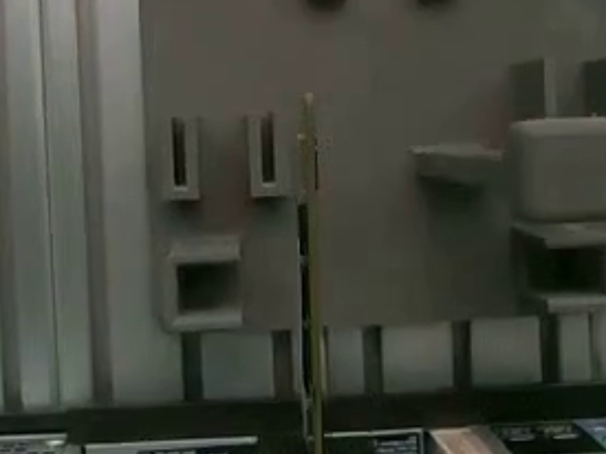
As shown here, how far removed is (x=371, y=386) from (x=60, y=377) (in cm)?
13.6

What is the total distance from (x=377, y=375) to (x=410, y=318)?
30 millimetres

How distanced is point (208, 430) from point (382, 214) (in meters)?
0.118

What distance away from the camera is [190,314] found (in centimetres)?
34.8

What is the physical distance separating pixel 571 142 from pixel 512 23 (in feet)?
0.493

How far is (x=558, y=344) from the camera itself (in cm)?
40.0

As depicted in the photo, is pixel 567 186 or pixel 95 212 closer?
pixel 567 186

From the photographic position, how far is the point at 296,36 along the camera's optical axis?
1.225 ft

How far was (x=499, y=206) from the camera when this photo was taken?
0.387 meters

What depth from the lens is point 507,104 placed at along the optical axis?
383 millimetres

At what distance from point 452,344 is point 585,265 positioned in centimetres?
6.8

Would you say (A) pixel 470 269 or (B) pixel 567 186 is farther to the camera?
(A) pixel 470 269

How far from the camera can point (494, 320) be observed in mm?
397

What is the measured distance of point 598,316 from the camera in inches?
15.79

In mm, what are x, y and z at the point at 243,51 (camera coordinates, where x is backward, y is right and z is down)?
(-372, -26, -76)

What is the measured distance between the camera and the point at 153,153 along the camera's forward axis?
375 mm

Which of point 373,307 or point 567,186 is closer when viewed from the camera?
point 567,186

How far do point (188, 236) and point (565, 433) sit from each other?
6.93 inches

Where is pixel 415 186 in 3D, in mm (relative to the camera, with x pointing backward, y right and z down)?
(-383, 49, -18)

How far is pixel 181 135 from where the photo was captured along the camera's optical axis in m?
0.362

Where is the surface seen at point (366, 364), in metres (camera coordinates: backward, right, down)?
(-0.395, 0.028, 0.060)
